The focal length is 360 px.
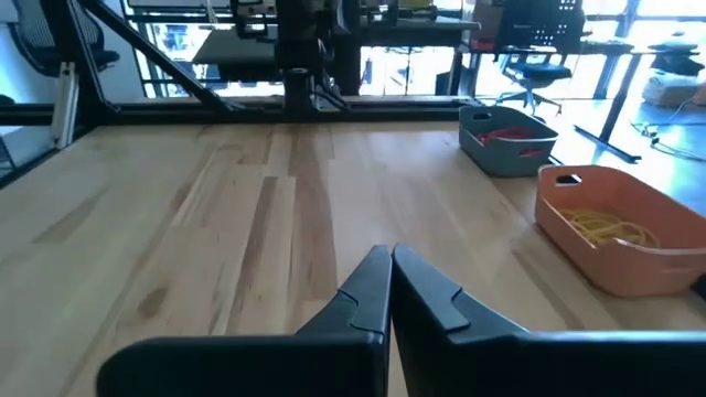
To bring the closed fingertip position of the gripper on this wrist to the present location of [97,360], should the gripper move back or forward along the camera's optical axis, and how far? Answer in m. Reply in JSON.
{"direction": "forward", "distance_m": 0.135}

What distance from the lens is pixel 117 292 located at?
0.298 metres

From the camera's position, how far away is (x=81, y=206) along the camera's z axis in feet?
1.340

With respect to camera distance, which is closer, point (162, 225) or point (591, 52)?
point (162, 225)

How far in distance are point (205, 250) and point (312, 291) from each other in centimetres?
12.1

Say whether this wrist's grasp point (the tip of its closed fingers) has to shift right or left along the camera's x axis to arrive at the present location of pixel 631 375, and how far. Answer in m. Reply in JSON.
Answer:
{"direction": "right", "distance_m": 0.016}

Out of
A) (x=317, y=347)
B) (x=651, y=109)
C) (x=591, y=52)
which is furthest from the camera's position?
(x=651, y=109)

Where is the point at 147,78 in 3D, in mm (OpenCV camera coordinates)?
(-1802, -1022, 3007)

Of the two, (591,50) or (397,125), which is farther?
(591,50)

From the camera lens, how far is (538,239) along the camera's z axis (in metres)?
0.381

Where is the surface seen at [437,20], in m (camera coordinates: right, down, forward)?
(0.240, -0.556, 1.107)

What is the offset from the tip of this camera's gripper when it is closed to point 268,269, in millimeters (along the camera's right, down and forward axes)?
(-94, 46, 219)

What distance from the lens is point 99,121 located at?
627 mm

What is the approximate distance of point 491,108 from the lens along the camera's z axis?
0.599m

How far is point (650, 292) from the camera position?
11.90 inches

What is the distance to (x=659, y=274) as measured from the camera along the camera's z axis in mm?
286

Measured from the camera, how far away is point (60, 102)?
55.7 centimetres

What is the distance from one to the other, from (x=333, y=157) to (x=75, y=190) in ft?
1.104

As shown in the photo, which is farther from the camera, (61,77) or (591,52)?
(591,52)

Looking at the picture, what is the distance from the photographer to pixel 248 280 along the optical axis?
316mm

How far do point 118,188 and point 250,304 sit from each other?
0.936 feet

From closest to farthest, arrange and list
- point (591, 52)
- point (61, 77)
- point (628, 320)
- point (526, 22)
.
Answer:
1. point (628, 320)
2. point (61, 77)
3. point (526, 22)
4. point (591, 52)

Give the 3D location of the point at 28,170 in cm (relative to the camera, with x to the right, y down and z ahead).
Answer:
(-44.6, -3.9, 47.6)

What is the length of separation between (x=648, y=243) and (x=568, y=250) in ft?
0.262

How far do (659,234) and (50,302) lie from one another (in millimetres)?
551

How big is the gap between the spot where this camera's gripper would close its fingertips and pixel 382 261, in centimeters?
2.1

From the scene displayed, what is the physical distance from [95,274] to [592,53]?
282.4cm
